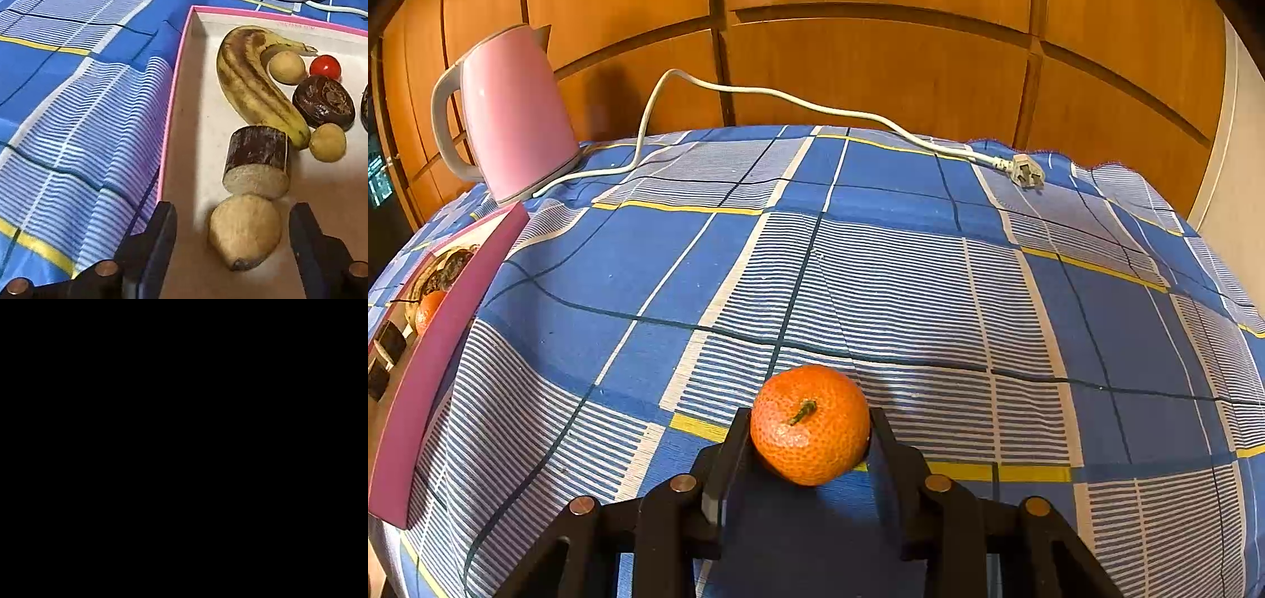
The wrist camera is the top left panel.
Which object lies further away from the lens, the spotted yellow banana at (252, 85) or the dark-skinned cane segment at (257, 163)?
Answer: The spotted yellow banana
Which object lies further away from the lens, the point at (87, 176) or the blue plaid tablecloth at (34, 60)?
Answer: The blue plaid tablecloth at (34, 60)
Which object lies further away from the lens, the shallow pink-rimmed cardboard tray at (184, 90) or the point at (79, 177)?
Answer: The shallow pink-rimmed cardboard tray at (184, 90)
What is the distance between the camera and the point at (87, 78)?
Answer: 22.4 centimeters
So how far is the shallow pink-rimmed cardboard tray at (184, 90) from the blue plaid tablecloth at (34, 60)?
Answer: 14.5 centimeters
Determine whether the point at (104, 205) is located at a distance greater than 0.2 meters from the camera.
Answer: No
